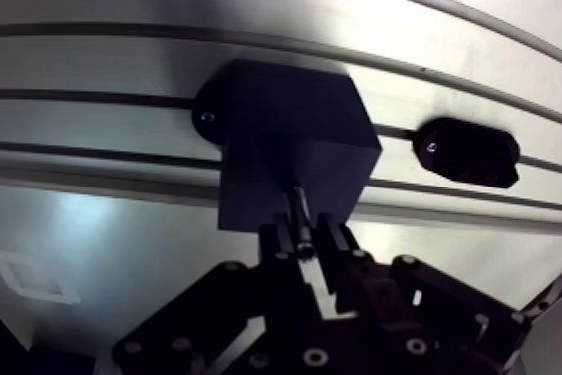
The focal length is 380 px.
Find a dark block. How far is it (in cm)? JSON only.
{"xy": [301, 139], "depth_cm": 17.7}
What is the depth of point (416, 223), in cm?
30.8
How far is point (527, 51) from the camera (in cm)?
19.6
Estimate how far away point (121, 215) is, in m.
0.305
